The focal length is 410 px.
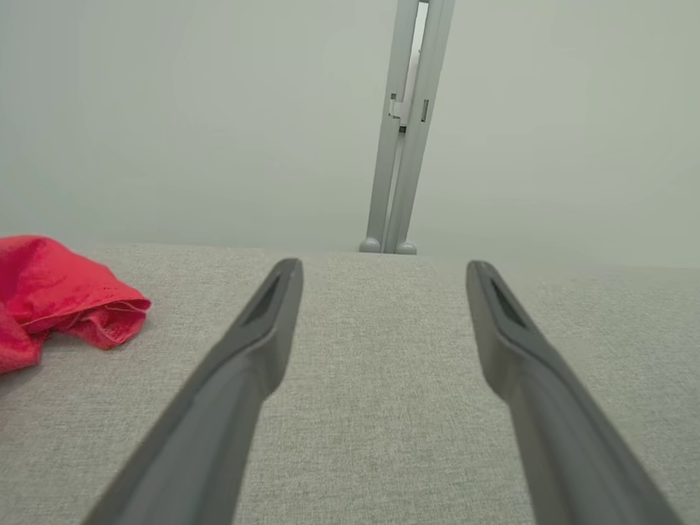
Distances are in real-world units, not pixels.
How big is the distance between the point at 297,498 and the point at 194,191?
0.588m

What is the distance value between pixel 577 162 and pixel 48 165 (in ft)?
2.941

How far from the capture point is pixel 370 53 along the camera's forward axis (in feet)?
2.018

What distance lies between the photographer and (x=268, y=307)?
0.289 feet

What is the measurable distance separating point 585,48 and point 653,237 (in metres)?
0.449

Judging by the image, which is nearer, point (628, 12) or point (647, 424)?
point (647, 424)

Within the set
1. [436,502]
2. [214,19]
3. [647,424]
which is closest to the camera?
[436,502]

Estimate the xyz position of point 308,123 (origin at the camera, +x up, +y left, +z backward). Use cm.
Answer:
(22.6, 6.7, -65.6)

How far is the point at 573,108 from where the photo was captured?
0.678 meters

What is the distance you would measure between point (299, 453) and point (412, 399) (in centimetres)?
8.0

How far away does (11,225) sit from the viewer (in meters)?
0.683

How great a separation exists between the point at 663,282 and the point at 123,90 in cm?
78.5

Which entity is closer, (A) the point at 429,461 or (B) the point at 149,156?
(A) the point at 429,461

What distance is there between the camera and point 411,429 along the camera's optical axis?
24.5cm

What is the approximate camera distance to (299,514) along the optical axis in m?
0.199

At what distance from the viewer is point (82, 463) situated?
0.210m

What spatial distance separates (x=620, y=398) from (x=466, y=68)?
53.7 cm

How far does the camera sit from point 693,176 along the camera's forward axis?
0.771 meters

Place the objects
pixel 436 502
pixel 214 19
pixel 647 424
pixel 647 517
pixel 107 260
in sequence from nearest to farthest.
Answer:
pixel 647 517 → pixel 436 502 → pixel 647 424 → pixel 107 260 → pixel 214 19

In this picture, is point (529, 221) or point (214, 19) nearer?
point (214, 19)

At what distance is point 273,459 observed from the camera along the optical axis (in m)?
0.221

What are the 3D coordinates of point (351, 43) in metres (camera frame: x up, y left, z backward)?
(0.332, -0.003, -0.605)

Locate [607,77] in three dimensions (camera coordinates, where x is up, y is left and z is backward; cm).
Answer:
(31.7, -44.0, -65.8)
